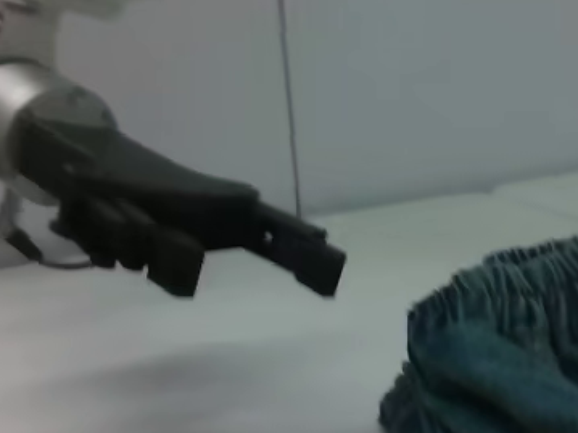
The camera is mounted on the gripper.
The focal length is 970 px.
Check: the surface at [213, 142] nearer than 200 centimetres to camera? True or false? true
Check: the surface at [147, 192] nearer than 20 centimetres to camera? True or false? false
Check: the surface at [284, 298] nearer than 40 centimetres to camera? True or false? false
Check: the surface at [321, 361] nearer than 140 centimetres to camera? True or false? true
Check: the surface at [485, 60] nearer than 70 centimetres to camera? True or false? false
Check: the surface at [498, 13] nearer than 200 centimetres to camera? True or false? true
